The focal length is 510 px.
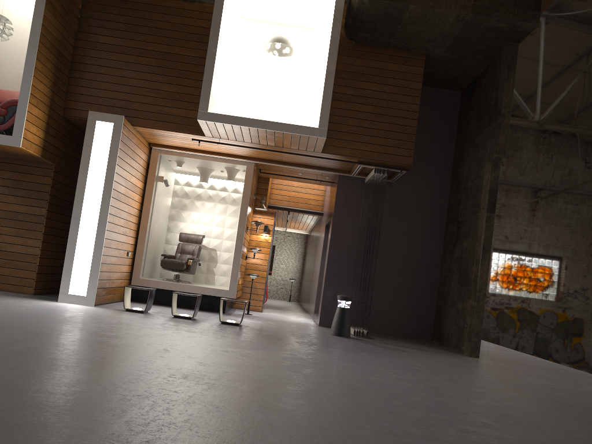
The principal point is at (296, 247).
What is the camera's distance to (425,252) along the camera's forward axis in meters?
10.2

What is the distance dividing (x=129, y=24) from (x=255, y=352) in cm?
643

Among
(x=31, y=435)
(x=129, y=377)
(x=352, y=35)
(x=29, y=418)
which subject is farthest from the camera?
(x=352, y=35)

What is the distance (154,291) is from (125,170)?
2137 mm

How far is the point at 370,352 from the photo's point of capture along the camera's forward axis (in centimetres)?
694

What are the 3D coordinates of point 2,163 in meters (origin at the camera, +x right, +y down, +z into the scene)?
(-4.94, -1.41, 8.62)

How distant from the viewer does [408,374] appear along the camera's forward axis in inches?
218

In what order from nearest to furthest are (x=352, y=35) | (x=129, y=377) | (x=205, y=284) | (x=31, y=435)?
1. (x=31, y=435)
2. (x=129, y=377)
3. (x=352, y=35)
4. (x=205, y=284)

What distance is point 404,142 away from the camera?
888cm

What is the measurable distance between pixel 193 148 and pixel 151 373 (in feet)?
21.7

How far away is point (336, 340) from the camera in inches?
313

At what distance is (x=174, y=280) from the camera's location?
35.0 feet

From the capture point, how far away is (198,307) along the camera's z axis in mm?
8274

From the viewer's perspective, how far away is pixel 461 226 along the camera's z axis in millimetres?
9340

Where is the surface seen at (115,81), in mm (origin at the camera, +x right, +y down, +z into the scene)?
(-3083, -2848, 8766)

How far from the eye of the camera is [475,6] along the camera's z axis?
7.58 metres

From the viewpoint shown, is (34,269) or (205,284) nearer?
(34,269)

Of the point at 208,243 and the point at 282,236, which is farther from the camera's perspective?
the point at 282,236

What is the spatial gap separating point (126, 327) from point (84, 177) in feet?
10.3

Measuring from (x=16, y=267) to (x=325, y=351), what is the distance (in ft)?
18.1

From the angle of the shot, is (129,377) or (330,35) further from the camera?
(330,35)

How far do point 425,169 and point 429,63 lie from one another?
2031 millimetres

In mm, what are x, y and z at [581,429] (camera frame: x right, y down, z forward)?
(2204, 1405, 3947)
